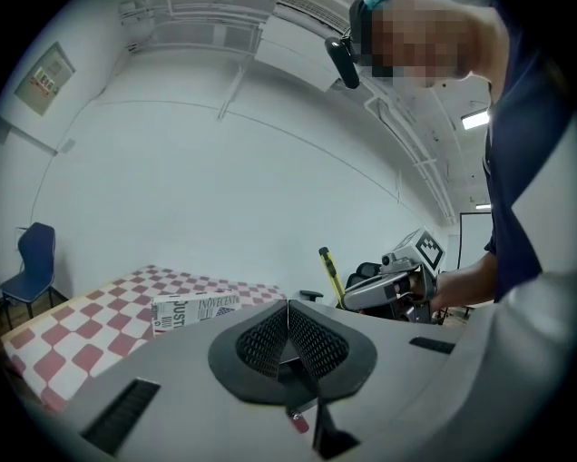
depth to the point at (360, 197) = 1.46 meters
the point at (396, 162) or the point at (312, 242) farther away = The point at (396, 162)
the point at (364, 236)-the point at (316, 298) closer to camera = The point at (316, 298)
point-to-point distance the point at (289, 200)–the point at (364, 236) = 1.01 meters
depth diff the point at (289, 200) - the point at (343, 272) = -0.24 meters
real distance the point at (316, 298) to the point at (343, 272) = 0.40 meters
